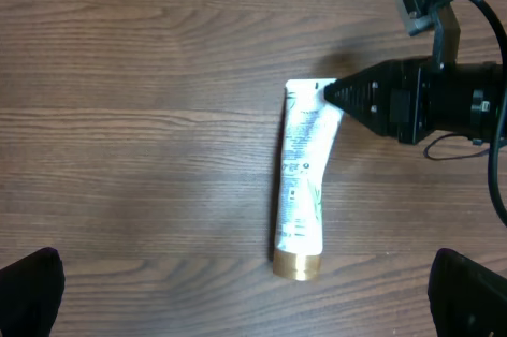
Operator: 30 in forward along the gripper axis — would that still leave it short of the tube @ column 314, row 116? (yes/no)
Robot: no
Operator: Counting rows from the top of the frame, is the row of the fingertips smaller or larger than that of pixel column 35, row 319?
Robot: smaller
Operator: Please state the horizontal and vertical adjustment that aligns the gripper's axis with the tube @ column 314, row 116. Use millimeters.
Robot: right 77, down 60
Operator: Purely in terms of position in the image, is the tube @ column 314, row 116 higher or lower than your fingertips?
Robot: higher
